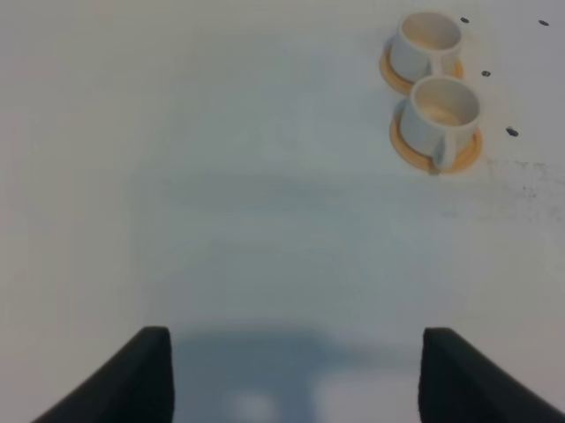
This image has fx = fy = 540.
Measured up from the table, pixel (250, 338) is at 0.0 centimeters.
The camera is 32.7 centimeters above the table.
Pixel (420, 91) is 3.3 centimeters above the table.
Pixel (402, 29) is 3.5 centimeters above the table.
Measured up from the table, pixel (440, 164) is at 1.6 centimeters.
